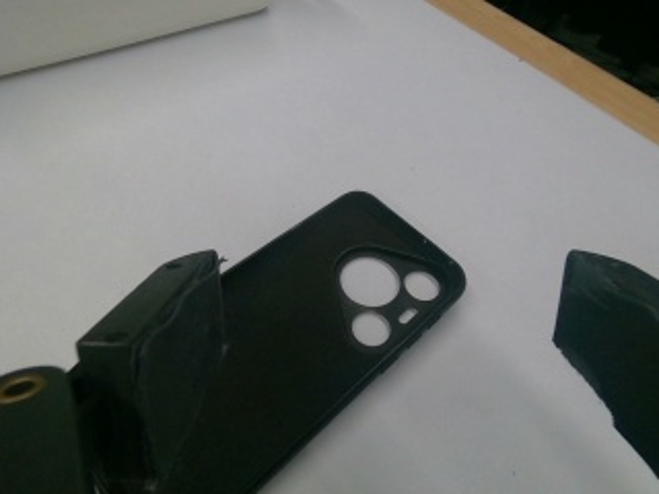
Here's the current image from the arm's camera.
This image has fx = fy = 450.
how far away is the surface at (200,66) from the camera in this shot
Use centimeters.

30.3 centimeters

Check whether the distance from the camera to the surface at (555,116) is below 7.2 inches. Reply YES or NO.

NO

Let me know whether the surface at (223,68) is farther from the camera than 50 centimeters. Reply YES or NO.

NO

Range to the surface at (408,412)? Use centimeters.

18.0 centimeters

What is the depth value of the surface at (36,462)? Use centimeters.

5.1 centimeters

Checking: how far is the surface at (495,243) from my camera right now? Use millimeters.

237 millimeters

